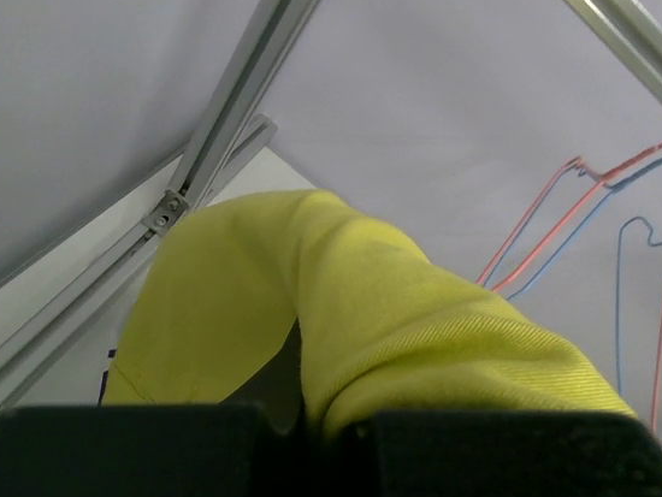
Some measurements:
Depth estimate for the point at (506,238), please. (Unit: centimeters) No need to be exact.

approximately 81 cm

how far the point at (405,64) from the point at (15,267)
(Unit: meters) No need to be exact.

approximately 0.58 m

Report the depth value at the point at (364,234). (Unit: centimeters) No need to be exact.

approximately 11 cm

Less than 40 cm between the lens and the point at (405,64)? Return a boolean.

false

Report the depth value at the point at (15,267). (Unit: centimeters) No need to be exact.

approximately 51 cm

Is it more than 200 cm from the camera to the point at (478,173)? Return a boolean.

false

